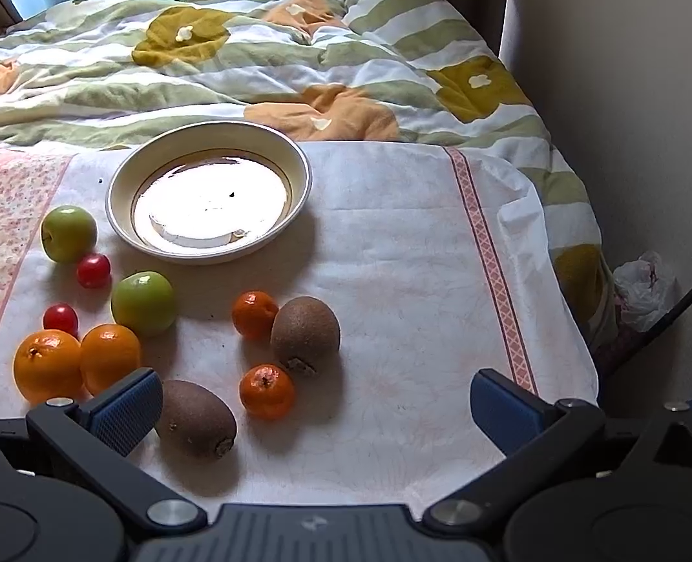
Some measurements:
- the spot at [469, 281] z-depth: 17 inches
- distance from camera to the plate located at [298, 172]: 18 inches
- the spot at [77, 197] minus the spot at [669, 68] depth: -9 inches
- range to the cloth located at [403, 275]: 17 inches
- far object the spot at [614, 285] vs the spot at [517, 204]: the spot at [614, 285]
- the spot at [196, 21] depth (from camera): 39 inches
